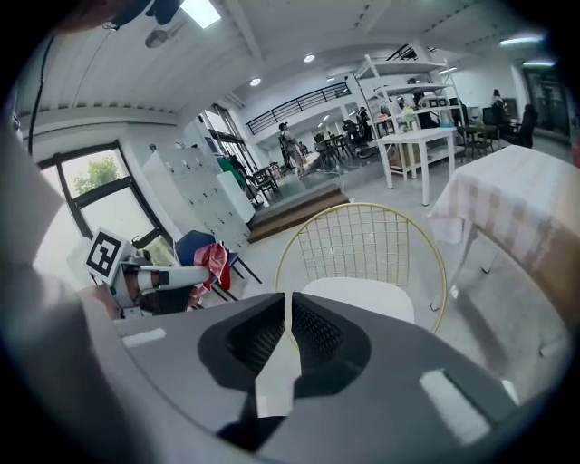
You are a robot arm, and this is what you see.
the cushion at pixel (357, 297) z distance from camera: 42.2 centimeters
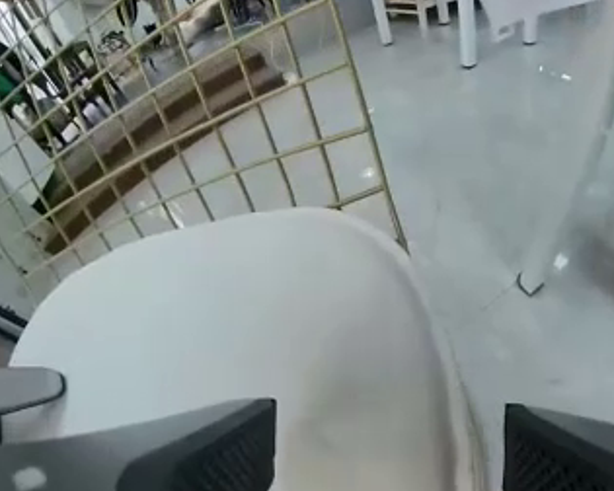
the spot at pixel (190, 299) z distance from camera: 20.7 centimeters
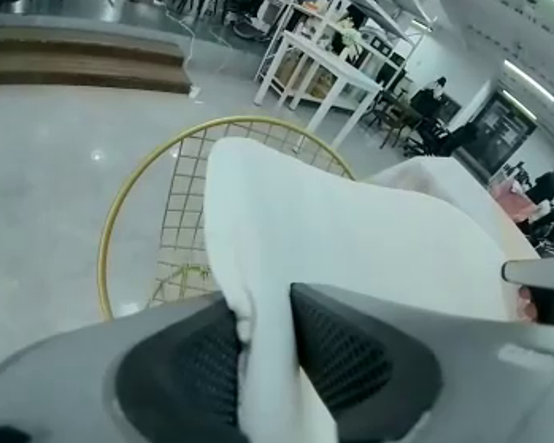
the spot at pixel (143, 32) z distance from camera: 151.8 centimeters
